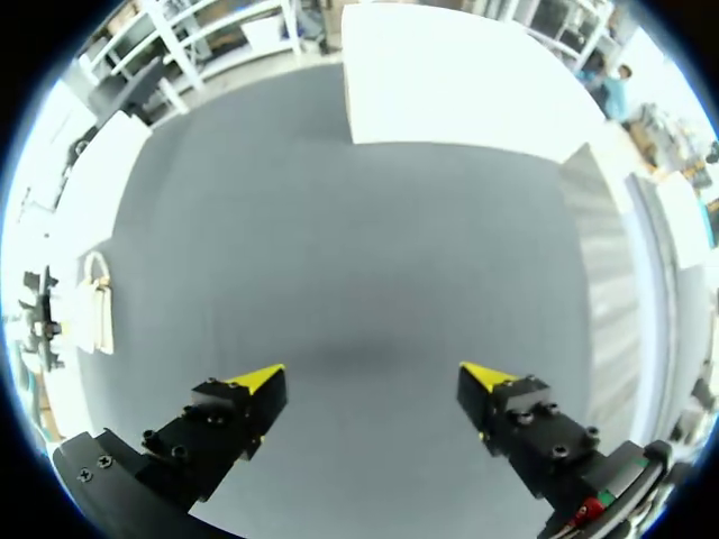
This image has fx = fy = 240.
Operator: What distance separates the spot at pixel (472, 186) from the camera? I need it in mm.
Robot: 280 millimetres
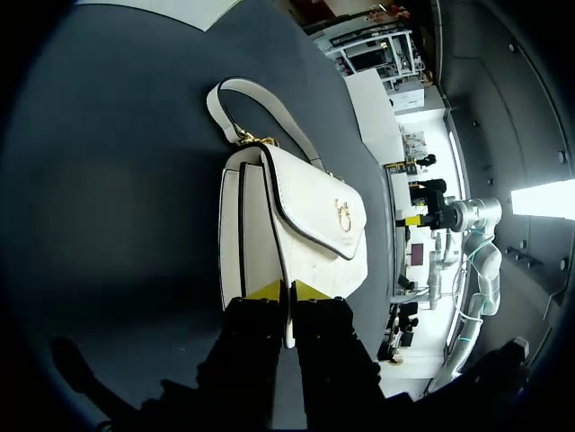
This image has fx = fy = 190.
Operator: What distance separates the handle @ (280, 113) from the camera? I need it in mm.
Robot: 208 millimetres
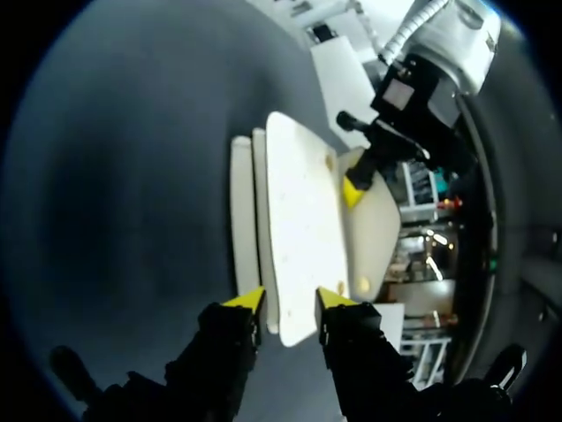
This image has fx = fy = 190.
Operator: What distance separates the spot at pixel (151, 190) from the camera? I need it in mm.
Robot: 111 millimetres
